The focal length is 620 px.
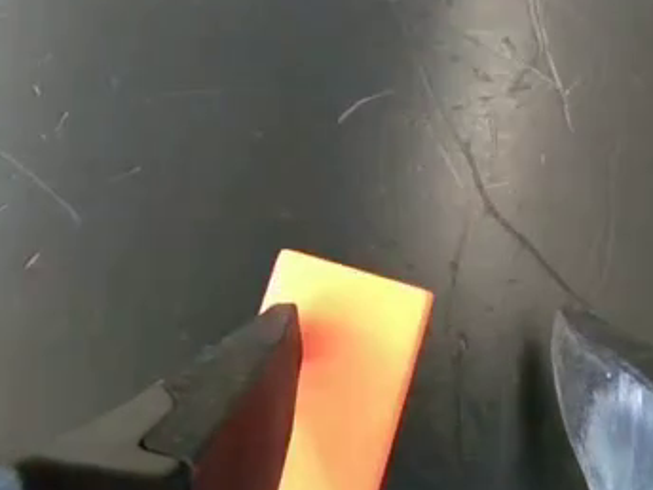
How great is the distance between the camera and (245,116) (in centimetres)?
13.0

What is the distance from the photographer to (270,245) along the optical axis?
125mm

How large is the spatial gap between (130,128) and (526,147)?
0.083m

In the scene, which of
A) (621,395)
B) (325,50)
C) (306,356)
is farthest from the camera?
(325,50)

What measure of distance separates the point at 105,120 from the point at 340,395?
0.252ft

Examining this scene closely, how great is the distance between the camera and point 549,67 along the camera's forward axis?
0.126 metres

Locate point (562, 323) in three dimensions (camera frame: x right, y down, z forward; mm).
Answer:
(39, 13, 99)

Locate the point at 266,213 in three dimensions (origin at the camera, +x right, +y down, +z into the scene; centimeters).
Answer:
(-1.2, -0.6, 12.6)

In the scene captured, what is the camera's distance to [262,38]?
13.3 cm

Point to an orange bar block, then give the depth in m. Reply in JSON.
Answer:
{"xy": [333, 397], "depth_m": 0.107}

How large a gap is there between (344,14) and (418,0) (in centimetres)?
1.6

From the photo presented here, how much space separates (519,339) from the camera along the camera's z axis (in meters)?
0.117

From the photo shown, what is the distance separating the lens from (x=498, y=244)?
120 millimetres

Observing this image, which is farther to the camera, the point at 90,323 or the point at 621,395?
the point at 90,323

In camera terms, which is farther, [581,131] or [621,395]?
[581,131]

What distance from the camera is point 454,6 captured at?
13.0 centimetres

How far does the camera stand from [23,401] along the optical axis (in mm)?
125

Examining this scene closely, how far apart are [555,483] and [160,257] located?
3.46 inches
